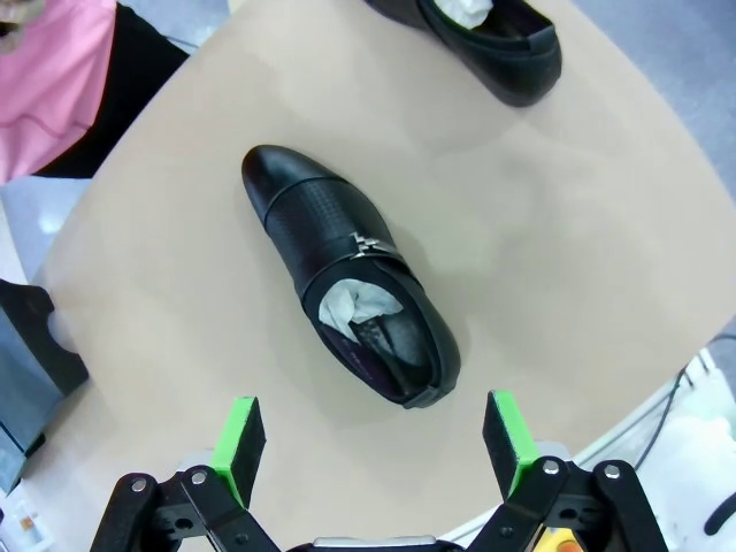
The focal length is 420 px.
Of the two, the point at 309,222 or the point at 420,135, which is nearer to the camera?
the point at 309,222

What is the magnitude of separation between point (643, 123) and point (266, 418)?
0.47 meters

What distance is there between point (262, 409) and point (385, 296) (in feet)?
0.68

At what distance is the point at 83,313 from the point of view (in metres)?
0.47

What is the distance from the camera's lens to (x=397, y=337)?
295 millimetres

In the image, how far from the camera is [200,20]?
4.446 ft

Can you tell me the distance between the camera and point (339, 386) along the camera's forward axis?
0.39 metres

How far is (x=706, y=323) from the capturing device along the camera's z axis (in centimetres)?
30.4

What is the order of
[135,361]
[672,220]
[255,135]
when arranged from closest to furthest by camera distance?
[672,220] < [255,135] < [135,361]

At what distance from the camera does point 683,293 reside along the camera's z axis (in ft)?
1.01

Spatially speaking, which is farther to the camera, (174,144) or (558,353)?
(174,144)

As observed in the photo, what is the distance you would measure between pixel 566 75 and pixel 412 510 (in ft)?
1.48

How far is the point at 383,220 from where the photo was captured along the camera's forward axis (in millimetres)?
362

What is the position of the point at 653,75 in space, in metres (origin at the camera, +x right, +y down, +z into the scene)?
(0.964, -0.709, 1.043)

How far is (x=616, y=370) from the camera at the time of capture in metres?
0.33

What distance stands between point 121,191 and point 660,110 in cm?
60.1

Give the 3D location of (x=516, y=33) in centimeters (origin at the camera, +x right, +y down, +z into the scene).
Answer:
(11.5, -19.5, 26.9)

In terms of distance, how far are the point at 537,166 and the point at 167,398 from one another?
1.539ft

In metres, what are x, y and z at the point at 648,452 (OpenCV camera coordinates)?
(0.354, 0.212, 0.414)

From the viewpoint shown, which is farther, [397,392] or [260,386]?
[260,386]

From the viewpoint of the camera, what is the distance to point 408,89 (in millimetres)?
358

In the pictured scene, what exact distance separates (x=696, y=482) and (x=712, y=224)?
281 millimetres

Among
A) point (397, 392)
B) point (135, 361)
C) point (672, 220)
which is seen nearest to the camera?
point (397, 392)
